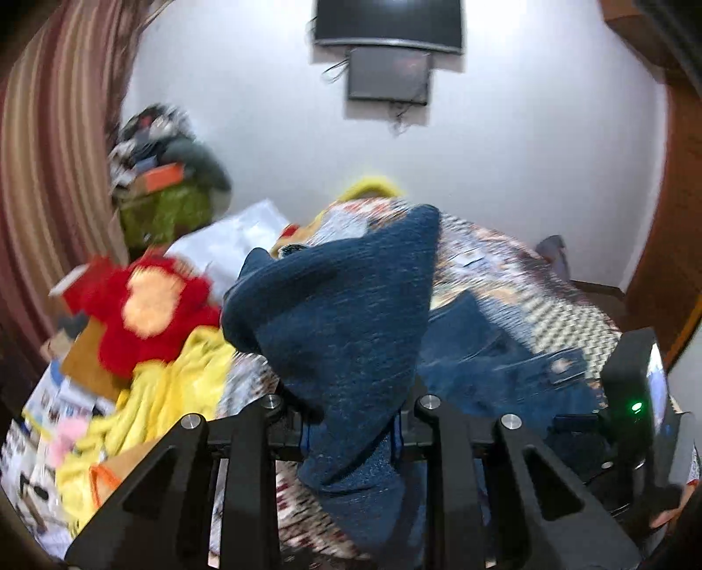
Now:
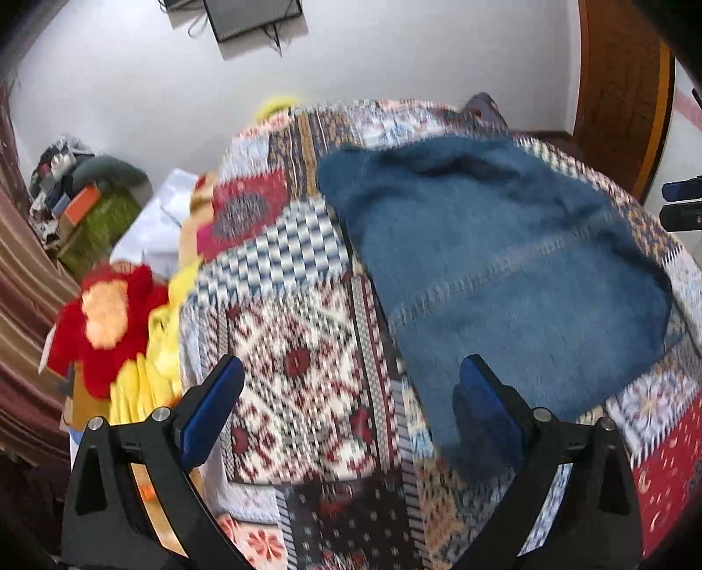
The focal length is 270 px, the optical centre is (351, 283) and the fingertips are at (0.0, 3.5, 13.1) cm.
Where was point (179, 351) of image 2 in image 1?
[224, 388]
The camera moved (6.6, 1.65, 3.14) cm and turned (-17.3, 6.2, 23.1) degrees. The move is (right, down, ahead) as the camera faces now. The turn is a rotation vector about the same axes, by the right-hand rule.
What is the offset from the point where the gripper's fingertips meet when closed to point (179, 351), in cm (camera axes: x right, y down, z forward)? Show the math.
In image 1: (224, 388)
Lens distortion: too large to triangulate
Depth by eye ≈ 26.0 cm
Right of the camera ≈ -20.0 cm
Down from the camera ≈ 7.9 cm
From the fingertips = (right, down, depth) − fingertips = (-20.0, 7.9, 26.0) − (0.0, 3.5, 13.1) = (-20.0, 4.4, 12.9) cm
Between the fingers? no
